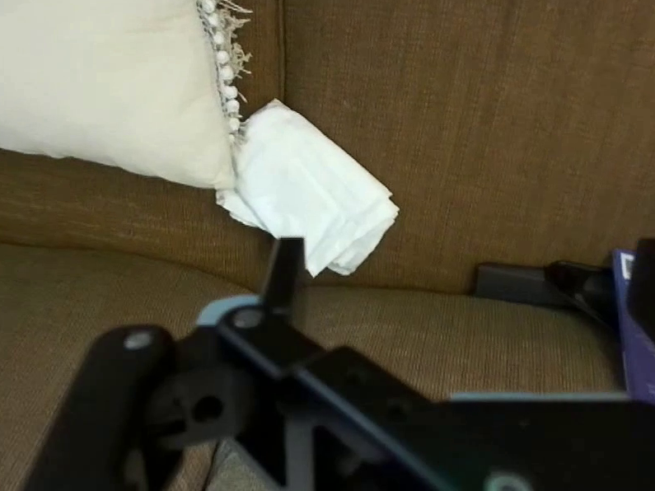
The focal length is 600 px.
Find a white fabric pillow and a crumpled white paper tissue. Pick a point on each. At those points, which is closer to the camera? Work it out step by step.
White fabric pillow: at (26, 37), depth ≈ 56.8 cm
Crumpled white paper tissue: at (317, 194), depth ≈ 68.9 cm
Depths: 56.8 < 68.9
Closer: white fabric pillow
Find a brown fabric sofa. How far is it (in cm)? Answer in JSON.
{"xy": [519, 86], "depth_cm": 62.0}
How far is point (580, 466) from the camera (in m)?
0.08
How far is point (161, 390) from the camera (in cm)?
10.5
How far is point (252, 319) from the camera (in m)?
0.12
